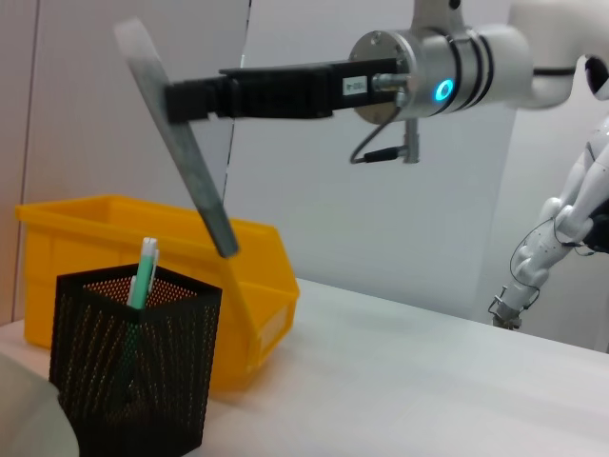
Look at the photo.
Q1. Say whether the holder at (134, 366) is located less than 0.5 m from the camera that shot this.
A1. yes

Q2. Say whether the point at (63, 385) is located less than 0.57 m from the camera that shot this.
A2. yes

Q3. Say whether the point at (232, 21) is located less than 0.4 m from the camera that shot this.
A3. no

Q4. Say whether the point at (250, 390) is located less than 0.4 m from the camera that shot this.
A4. no

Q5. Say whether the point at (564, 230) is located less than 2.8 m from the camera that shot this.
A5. yes

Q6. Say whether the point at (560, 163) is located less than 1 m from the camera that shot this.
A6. no

